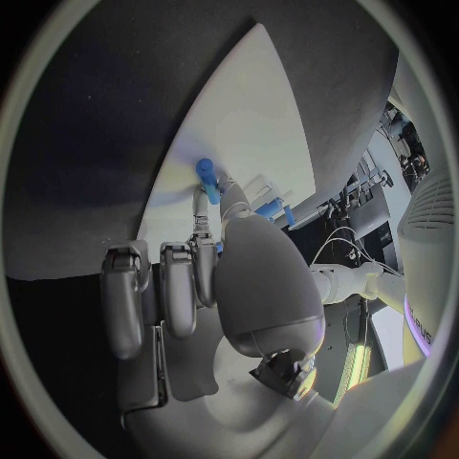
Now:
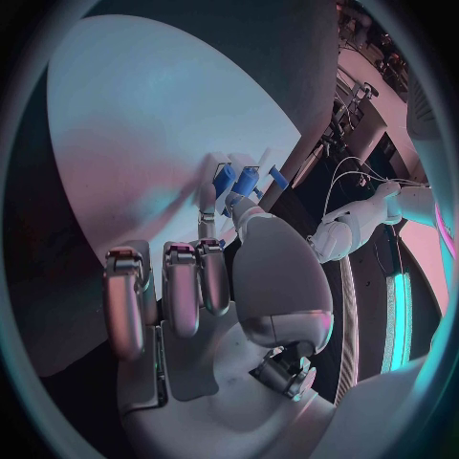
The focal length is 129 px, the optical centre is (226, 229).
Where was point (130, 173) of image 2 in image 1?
[219, 156]
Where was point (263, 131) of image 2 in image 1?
[295, 177]
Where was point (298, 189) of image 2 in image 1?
[294, 233]
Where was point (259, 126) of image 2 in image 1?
[295, 173]
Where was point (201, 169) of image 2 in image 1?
[251, 181]
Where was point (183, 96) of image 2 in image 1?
[272, 134]
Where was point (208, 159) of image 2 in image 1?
[259, 177]
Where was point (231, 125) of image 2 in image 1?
[282, 165]
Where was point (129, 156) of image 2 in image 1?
[227, 146]
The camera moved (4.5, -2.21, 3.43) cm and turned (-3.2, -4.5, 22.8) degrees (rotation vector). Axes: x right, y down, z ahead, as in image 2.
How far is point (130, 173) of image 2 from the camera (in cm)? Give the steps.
Same point in image 1: (219, 156)
Lens distortion: too large to triangulate
Depth by eye ~ 6.8 cm
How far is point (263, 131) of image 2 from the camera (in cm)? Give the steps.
Same point in image 1: (295, 177)
Lens distortion: too large to triangulate
Depth by eye ~ 14.4 cm
